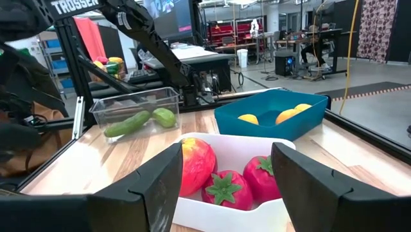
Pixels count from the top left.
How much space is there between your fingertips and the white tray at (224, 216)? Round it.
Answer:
6 inches.
